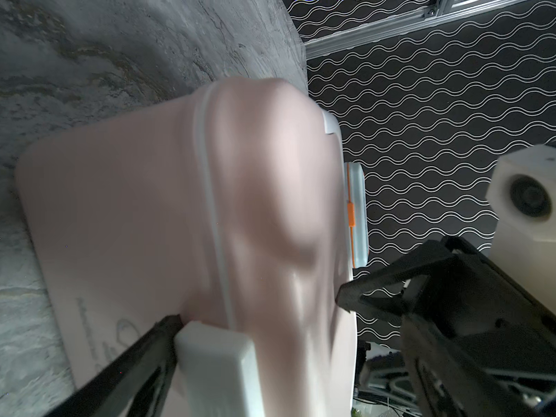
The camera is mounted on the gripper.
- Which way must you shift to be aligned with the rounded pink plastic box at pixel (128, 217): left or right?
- left
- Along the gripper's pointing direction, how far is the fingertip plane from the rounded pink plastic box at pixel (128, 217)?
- 0.8 inches
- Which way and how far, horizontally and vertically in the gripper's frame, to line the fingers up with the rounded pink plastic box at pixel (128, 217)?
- left 2.7 inches and up 1.5 inches
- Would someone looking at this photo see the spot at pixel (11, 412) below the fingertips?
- yes
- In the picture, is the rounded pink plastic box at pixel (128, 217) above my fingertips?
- yes
